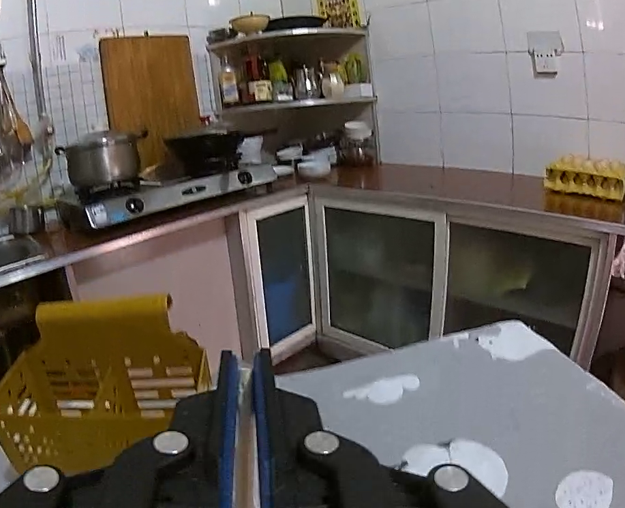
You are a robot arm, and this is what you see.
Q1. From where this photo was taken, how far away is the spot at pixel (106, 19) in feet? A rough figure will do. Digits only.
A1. 4

